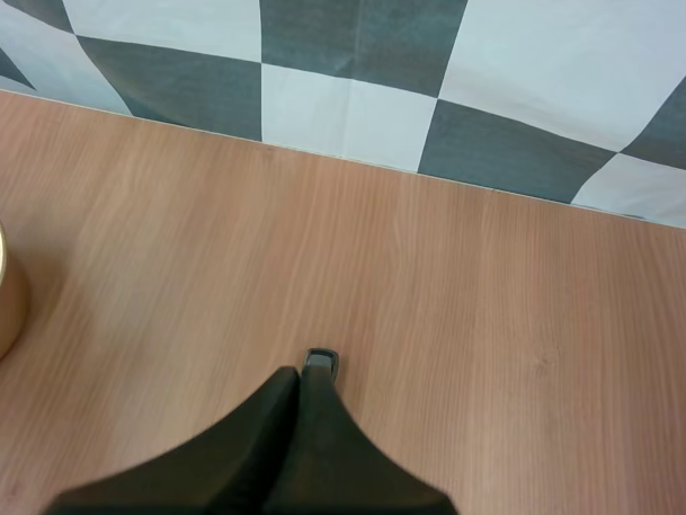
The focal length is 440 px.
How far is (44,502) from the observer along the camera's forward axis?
0.30m

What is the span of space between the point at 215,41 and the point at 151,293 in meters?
0.22

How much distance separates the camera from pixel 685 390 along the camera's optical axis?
35.8 centimetres

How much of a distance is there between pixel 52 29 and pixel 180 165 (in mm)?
154

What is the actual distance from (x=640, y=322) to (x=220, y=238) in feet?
1.25

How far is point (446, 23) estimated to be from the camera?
1.046 feet

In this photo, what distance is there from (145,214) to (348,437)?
37.0cm

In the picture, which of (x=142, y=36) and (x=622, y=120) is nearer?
(x=622, y=120)

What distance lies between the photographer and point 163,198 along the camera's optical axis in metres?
0.40

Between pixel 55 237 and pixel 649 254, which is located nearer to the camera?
pixel 55 237

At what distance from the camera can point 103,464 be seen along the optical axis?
12.09 inches

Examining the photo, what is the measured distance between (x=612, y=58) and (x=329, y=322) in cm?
28.6

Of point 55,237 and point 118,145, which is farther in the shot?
point 118,145

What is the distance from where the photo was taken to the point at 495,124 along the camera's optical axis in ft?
1.24

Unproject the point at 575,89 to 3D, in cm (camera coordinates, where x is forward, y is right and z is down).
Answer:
(32.8, 17.7, -12.8)

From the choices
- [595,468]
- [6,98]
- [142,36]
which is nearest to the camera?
[595,468]

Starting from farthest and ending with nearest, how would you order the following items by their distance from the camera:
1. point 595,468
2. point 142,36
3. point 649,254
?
point 649,254 > point 142,36 > point 595,468

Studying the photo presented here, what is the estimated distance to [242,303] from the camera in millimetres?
365

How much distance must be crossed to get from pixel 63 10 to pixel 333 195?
0.894ft

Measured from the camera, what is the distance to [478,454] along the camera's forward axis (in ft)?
1.07

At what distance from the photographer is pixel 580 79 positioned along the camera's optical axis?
1.051 ft

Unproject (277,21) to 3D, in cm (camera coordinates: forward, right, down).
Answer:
(35.0, -5.2, -18.8)

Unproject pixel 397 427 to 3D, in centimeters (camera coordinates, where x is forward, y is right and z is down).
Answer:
(33.1, 4.1, 13.0)
